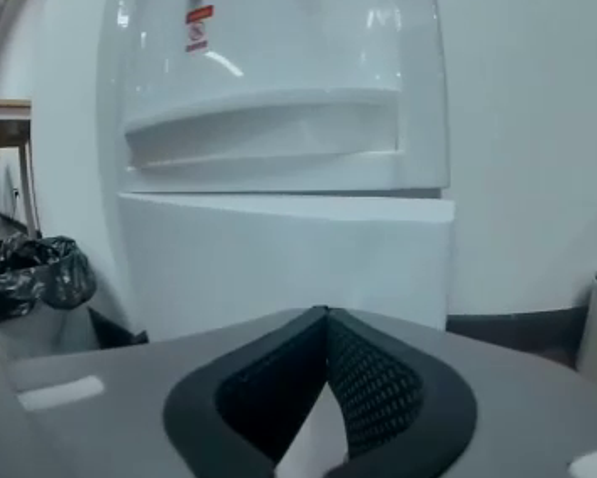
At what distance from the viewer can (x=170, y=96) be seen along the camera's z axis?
0.196 m

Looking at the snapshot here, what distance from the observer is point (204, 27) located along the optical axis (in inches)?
6.65

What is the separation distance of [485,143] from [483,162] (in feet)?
0.040

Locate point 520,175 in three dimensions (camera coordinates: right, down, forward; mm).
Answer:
(146, -36, 126)

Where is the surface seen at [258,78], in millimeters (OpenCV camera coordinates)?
(-33, -116, 163)

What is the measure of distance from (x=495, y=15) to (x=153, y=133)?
277 mm

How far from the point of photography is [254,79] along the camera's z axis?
0.164m

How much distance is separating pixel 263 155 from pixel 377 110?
3.04 inches

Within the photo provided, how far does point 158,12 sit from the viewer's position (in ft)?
0.578

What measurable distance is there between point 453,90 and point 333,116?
0.080 meters

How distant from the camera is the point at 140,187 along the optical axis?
21.3cm

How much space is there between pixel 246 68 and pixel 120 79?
147mm

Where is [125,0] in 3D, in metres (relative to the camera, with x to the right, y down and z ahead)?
(-0.193, -0.232, 0.169)

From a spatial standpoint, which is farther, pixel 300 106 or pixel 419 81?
pixel 300 106

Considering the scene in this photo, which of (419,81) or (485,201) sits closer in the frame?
(419,81)

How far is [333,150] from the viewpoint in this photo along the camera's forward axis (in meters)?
0.140

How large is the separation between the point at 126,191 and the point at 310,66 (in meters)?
0.201

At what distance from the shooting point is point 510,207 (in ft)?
0.444

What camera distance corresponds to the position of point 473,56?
0.111 m

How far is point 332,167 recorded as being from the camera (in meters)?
0.142
